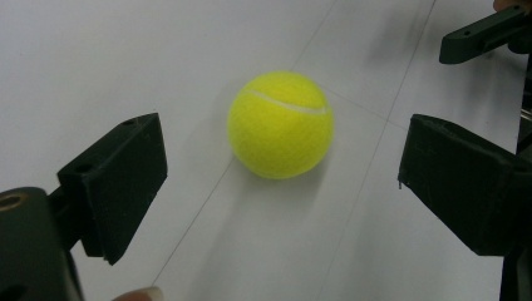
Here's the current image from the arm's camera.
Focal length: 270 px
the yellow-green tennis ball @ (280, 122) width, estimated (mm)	62
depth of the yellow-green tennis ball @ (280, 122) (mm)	144
